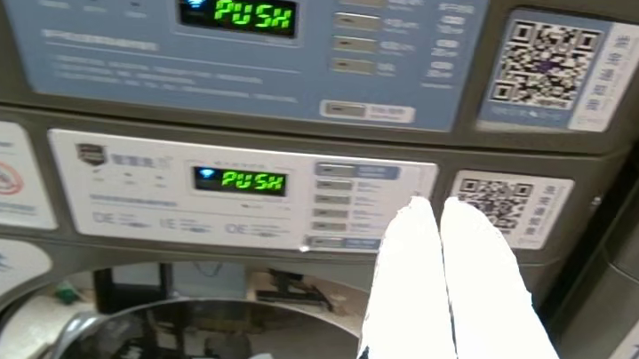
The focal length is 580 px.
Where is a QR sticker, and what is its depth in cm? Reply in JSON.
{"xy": [548, 49], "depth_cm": 39.0}
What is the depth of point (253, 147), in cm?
42.6
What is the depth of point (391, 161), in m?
0.45
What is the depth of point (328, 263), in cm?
52.5
